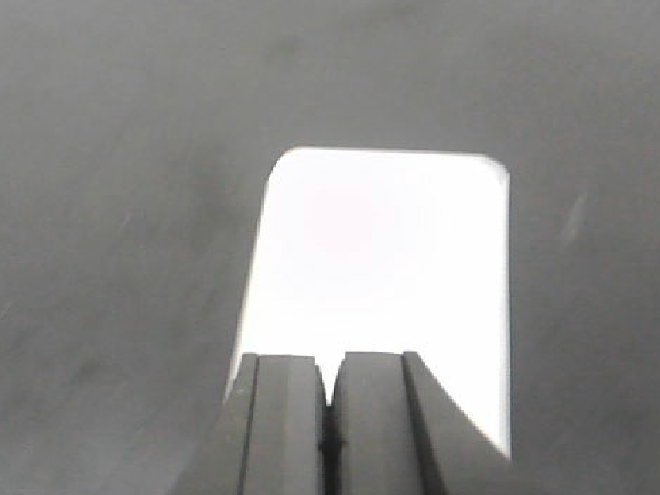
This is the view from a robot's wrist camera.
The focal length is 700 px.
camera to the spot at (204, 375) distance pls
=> About 40.7 cm
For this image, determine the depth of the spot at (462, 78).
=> About 50.7 cm
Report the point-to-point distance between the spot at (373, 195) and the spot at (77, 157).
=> About 30.4 cm
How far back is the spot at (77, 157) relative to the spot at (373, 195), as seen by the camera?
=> About 22.9 cm
